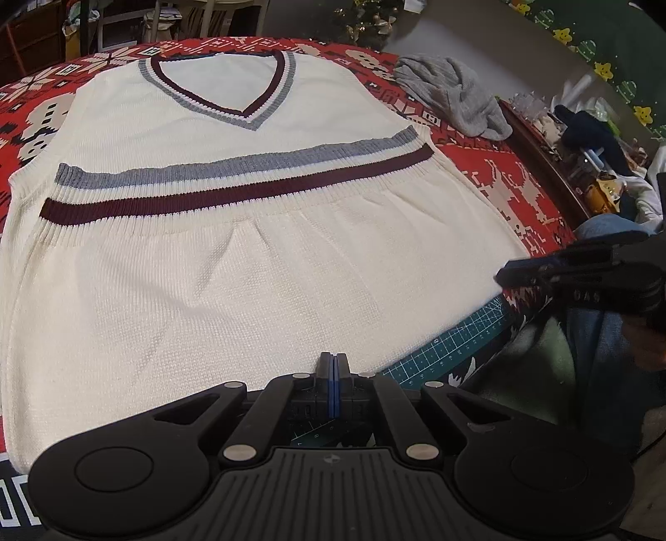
Looking at the spot at (250,293) and the spot at (193,110), the camera sits closer to the spot at (250,293).
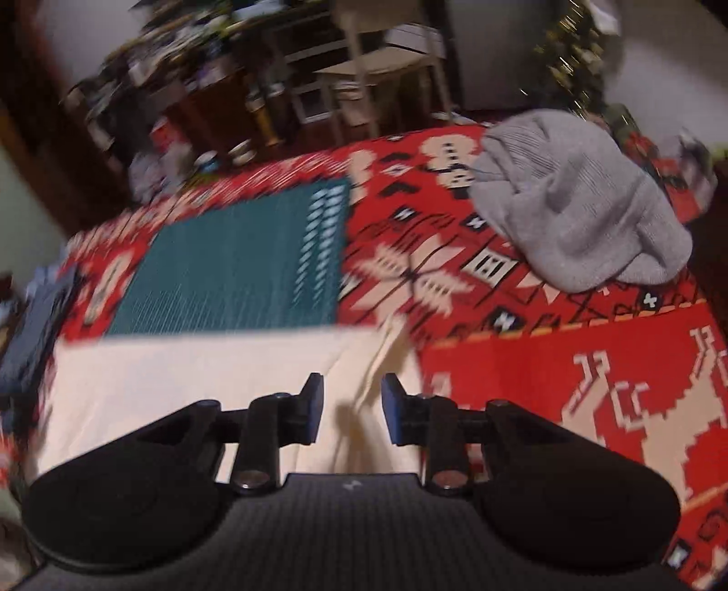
Looking at the spot at (83,171) and the spot at (612,442), the camera sits closer to the spot at (612,442).
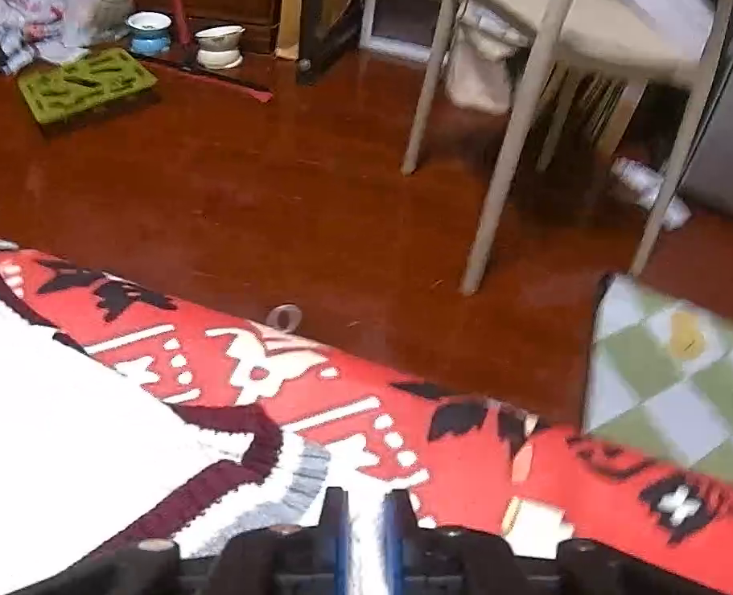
Looking at the spot at (319,574) and the spot at (442,260), the camera sits closer to the spot at (319,574).
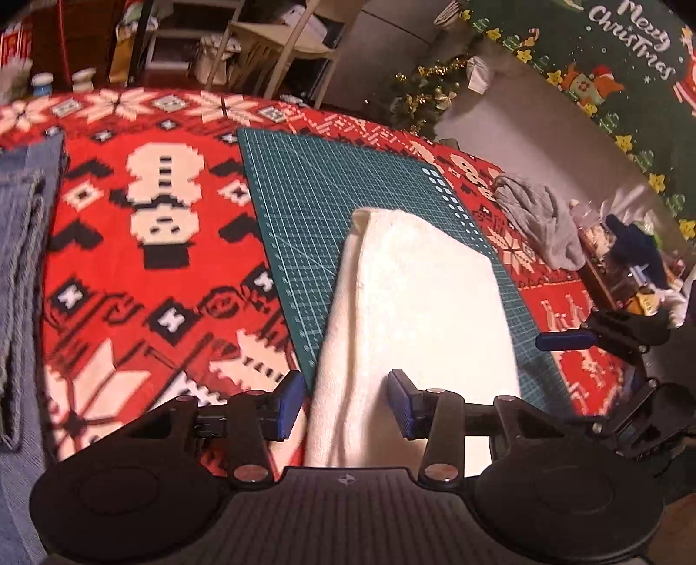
Looking at the spot at (147,229) and the spot at (134,403), the camera sits closer to the spot at (134,403).
